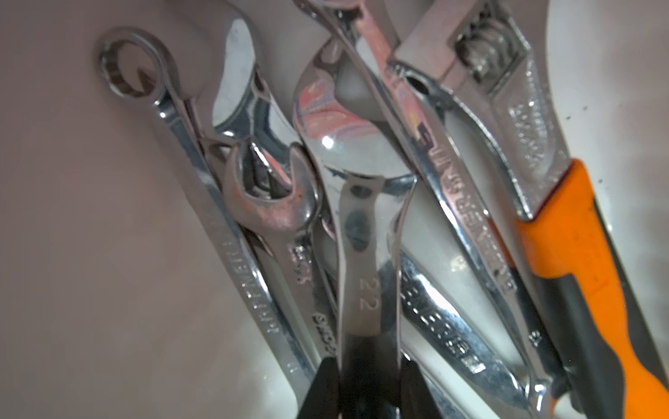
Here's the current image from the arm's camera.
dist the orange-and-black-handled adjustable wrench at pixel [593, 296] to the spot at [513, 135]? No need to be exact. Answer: The 3D distance between the orange-and-black-handled adjustable wrench at pixel [593, 296] and the spot at [513, 135] comes to 5 centimeters.
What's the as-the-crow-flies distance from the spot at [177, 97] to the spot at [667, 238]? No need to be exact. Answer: The straight-line distance between the spot at [177, 97] and the spot at [667, 238] is 15 centimeters.
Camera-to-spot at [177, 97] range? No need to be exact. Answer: The z-distance from the camera to the spot at [177, 97] is 10 centimeters.
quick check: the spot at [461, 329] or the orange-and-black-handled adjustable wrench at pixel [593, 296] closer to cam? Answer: Comparing how far the spot at [461, 329] and the orange-and-black-handled adjustable wrench at pixel [593, 296] are from the camera, the nearer is the orange-and-black-handled adjustable wrench at pixel [593, 296].
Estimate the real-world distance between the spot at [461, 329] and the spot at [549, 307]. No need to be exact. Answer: The vector from the spot at [461, 329] to the spot at [549, 307] has a length of 3 centimeters.
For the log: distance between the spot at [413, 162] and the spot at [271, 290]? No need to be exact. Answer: The vector from the spot at [413, 162] to the spot at [271, 290] has a length of 7 centimeters.
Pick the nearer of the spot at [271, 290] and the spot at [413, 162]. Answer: Of the spot at [413, 162] and the spot at [271, 290], the one nearer the lens is the spot at [413, 162].
